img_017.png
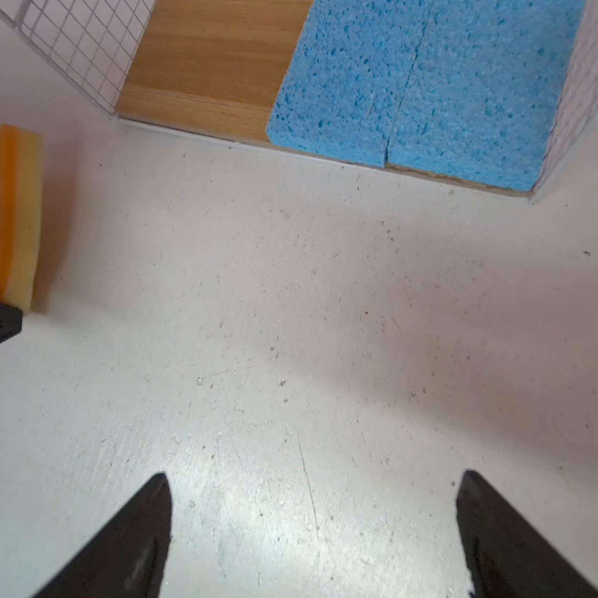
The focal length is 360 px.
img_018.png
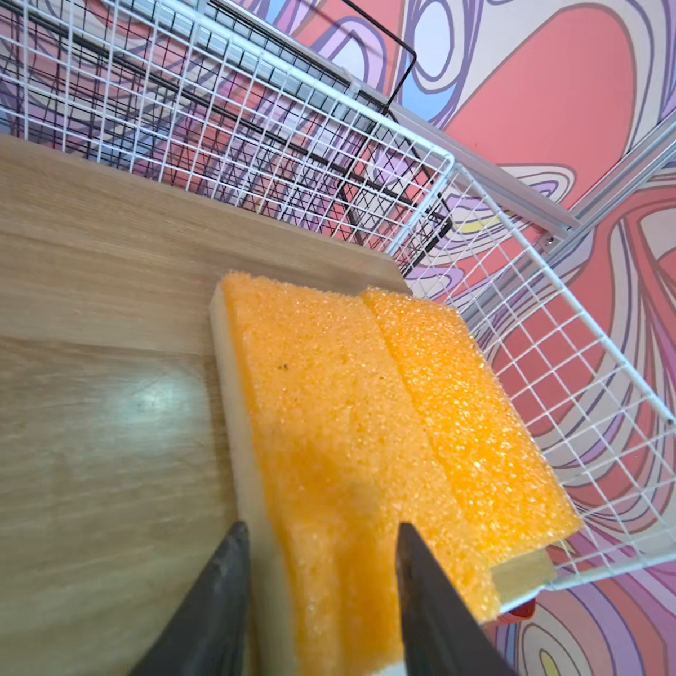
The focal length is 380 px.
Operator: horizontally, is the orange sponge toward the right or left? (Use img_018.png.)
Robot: right
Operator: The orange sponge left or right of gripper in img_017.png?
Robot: left
